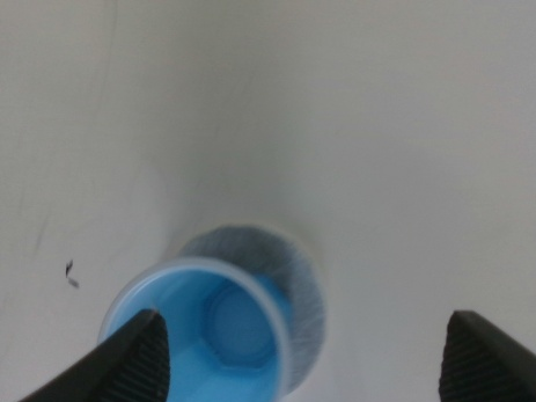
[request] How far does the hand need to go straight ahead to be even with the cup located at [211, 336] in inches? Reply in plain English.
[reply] To be level with the cup located at [211, 336], the gripper must still advance 4.9 in.
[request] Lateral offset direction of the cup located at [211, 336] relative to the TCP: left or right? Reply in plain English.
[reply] The lateral correction needed for the cup located at [211, 336] is to the left.
